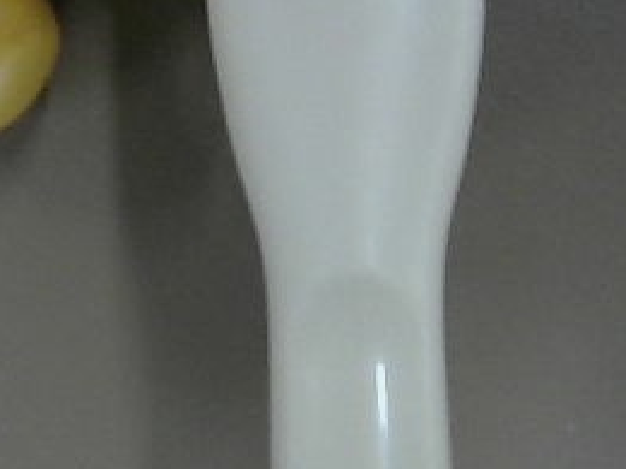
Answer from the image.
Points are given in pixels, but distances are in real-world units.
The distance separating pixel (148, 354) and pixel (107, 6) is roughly 68 mm.
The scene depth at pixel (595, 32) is 209 mm.
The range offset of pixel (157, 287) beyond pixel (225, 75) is 79 mm.
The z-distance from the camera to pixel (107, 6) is 208 mm.
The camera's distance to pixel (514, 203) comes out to 213 mm.
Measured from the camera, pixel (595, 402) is 218 mm away.
